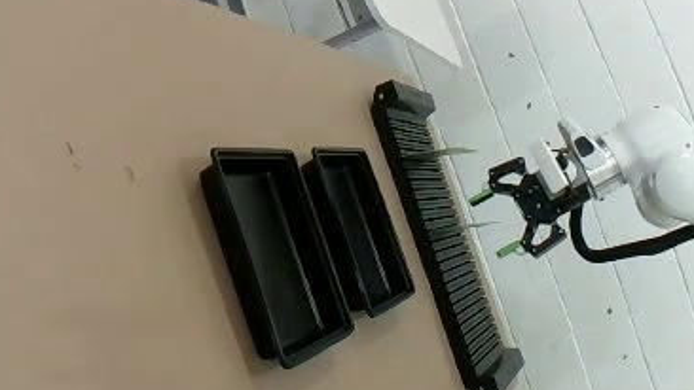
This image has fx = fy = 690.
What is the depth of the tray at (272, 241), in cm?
59.8
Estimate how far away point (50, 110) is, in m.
0.422
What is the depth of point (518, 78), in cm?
213.7
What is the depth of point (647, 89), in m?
1.993
